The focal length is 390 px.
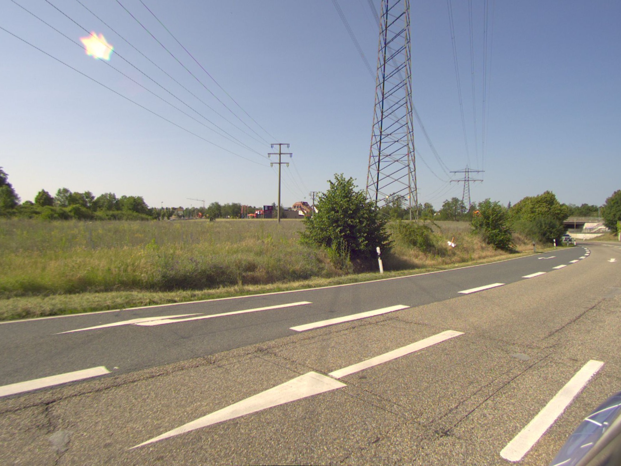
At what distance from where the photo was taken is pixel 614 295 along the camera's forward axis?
33.5 feet

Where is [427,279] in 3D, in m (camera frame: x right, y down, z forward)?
(3.89, 1.51, 13.16)

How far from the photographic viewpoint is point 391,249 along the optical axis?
1964 cm

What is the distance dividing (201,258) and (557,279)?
12.2 meters

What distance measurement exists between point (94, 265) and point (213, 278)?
128 inches

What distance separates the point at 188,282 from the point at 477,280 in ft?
30.4

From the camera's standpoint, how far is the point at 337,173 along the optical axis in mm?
18772

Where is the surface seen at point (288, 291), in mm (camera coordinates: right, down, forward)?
(-570, 1454, 9893)

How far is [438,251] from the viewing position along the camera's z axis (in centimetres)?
2497

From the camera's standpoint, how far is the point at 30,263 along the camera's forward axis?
32.9ft

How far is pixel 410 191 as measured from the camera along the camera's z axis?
49751mm

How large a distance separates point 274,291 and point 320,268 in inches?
213

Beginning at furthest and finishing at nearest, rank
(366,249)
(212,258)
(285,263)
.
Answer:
(366,249), (285,263), (212,258)

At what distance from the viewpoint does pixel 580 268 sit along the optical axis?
62.2 feet

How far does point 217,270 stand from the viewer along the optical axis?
460 inches

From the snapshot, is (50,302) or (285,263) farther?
(285,263)

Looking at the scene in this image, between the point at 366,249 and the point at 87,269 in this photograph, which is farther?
the point at 366,249

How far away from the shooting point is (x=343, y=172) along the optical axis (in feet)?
58.4

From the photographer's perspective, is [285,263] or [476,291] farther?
[285,263]

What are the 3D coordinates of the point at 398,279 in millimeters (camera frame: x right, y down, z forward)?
(2928, 1509, 13203)

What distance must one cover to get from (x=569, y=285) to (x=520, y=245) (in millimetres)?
34052

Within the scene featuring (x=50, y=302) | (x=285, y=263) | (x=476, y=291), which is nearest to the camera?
(x=50, y=302)

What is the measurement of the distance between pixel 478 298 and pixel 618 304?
9.37 feet
